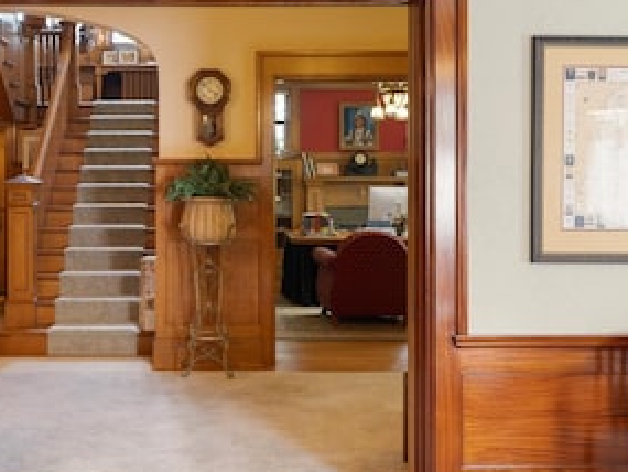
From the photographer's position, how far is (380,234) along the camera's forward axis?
806 centimetres

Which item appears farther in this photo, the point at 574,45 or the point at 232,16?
the point at 232,16

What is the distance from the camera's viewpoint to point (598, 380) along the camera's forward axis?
345 centimetres

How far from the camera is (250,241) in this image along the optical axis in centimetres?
645

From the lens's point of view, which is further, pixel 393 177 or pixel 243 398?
pixel 393 177

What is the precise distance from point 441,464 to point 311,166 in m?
8.51

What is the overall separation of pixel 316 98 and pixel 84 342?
241 inches

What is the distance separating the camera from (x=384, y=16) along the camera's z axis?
6.81 m

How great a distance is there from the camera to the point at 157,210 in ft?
20.7

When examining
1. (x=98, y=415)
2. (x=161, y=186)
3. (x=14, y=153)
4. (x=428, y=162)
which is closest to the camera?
(x=428, y=162)

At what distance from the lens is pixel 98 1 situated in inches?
126

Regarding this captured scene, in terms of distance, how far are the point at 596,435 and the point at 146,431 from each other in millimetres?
2396

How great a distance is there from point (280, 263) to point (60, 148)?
3240mm

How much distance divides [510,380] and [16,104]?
7123mm

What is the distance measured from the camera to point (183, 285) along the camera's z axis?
6.40 metres

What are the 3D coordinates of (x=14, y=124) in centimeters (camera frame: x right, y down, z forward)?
(-327, -121, 895)

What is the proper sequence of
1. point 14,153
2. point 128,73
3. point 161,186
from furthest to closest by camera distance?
point 128,73 → point 14,153 → point 161,186

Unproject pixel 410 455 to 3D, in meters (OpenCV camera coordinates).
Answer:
(0.38, 0.88, 3.60)

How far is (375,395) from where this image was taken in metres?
5.70

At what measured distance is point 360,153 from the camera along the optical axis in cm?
1180

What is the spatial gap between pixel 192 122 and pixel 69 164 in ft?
8.19

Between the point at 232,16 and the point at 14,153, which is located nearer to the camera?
the point at 232,16

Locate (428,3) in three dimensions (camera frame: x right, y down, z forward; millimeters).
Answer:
(430, -887, 3286)
